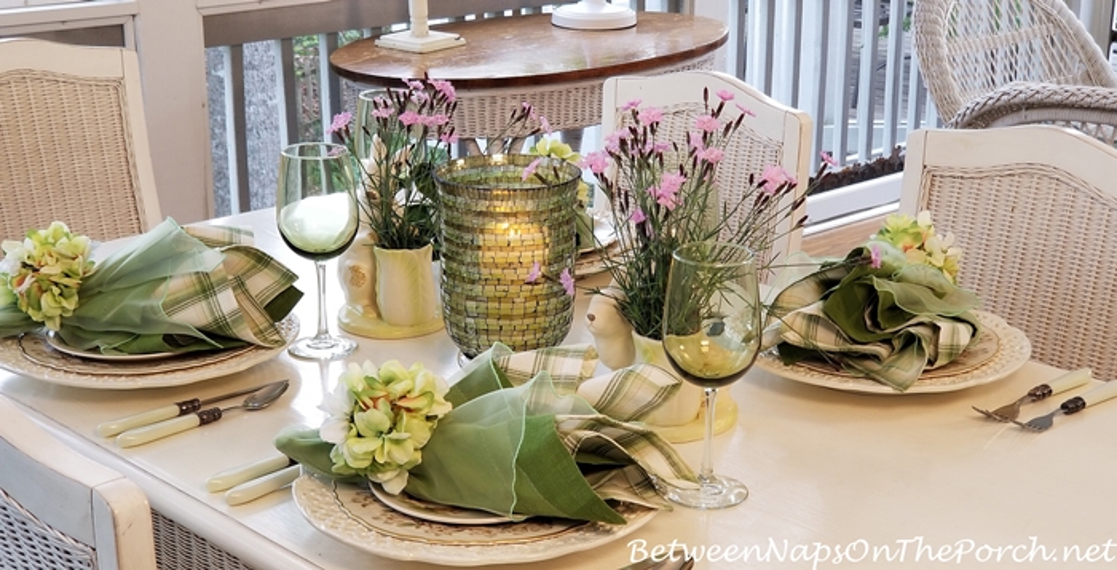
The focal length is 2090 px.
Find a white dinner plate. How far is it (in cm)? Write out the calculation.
Pixel: (932, 379)
Endpoints: (757, 366), (1031, 353)
Apparent size = √((1031 - 757)² + (366 - 353)²) = 274 px
Real size ≈ 25.7 cm
Distance from the camera = focal length × real size / apparent size = 2090 × 25.7 / 274 = 196.0 cm
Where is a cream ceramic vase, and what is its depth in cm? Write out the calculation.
Pixel: (637, 353)
Endpoints: (589, 302), (693, 420)
Apparent size = √((693 - 589)² + (420 - 302)²) = 157 px
Real size ≈ 14.4 cm
Distance from the camera = focal length × real size / apparent size = 2090 × 14.4 / 157 = 191.7 cm
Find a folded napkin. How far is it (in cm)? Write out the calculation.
Pixel: (528, 443)
Endpoints: (276, 439), (675, 452)
Apparent size = √((675 - 276)² + (452 - 439)²) = 399 px
Real size ≈ 32.1 cm
Distance from the camera = focal length × real size / apparent size = 2090 × 32.1 / 399 = 168.1 cm
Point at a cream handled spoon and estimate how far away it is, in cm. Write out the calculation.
Pixel: (168, 412)
Endpoints: (98, 431), (286, 380)
Apparent size = √((286 - 98)² + (431 - 380)²) = 195 px
Real size ≈ 17.6 cm
Distance from the camera = focal length × real size / apparent size = 2090 × 17.6 / 195 = 188.6 cm
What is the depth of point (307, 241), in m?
2.026
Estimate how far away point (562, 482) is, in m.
1.623
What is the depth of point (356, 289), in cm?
212.1
